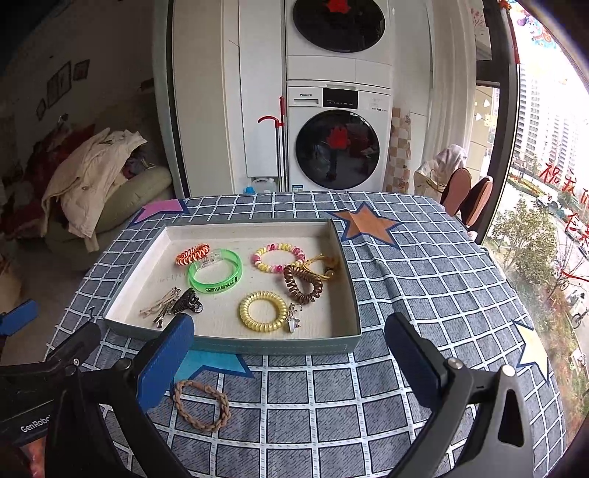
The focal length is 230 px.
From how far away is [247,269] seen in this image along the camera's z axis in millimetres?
308

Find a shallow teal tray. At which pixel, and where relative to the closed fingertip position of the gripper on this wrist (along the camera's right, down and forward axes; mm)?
(257, 346), offset (-29, 51, 65)

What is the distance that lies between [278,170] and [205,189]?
0.403 m

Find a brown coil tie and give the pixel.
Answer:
(302, 283)

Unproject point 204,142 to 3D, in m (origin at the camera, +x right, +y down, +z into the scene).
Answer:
(-0.403, -0.528, 0.951)

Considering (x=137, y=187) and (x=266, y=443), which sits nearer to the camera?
(x=266, y=443)

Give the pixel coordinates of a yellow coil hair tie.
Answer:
[263,311]

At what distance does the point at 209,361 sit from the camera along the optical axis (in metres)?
0.203

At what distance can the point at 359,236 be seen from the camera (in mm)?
366

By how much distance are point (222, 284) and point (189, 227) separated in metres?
0.149

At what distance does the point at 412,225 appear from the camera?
40.1 cm

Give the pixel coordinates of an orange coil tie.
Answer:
(191, 253)

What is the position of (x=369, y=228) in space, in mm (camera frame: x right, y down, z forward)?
(149, -41, 393)

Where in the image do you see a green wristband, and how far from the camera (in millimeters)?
(215, 276), 297 millimeters

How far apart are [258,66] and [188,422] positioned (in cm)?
142.8

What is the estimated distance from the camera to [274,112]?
111.5 centimetres

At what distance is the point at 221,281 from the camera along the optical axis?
0.290 m

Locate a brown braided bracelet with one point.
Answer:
(200, 404)

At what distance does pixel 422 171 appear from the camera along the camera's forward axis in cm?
88.7

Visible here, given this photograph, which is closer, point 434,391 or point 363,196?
point 434,391

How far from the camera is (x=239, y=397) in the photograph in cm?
17.4

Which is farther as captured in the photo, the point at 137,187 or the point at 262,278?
the point at 137,187

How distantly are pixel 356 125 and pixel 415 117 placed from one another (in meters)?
0.474
